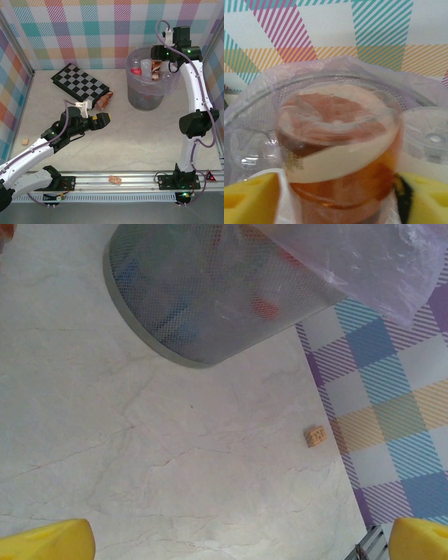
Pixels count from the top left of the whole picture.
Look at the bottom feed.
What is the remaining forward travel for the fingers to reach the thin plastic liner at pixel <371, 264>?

19.3 cm

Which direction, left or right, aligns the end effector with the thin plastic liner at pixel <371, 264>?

right

